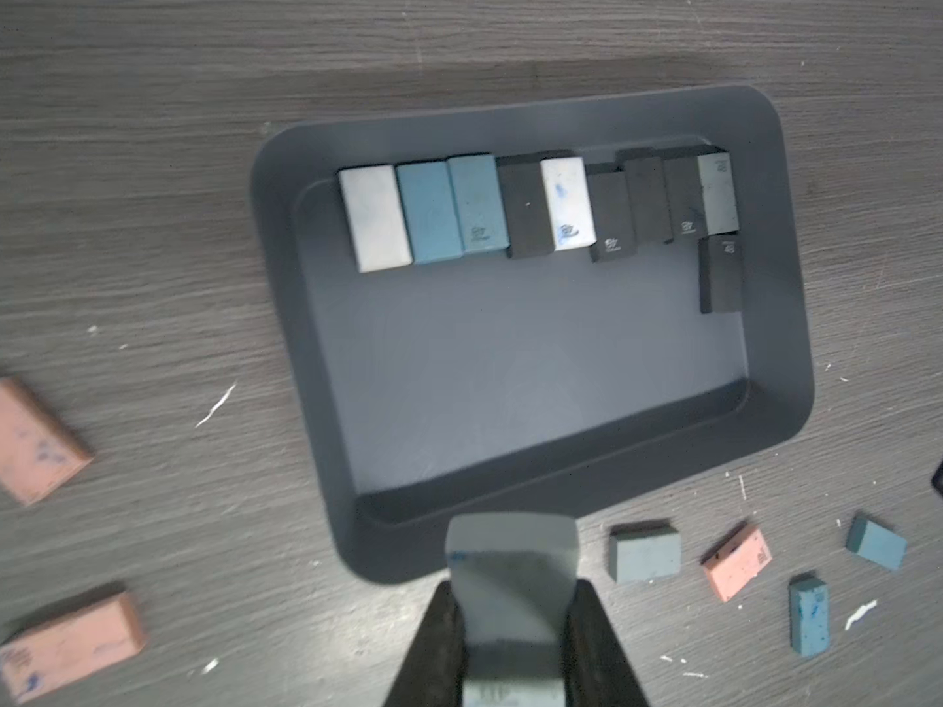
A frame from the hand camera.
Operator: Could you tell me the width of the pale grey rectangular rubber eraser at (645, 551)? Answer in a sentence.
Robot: The width across the pale grey rectangular rubber eraser at (645, 551) works out to 1.2 inches.
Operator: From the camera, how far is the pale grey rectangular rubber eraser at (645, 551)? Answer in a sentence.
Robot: From the viewpoint of this photo, the pale grey rectangular rubber eraser at (645, 551) is 10.4 inches away.
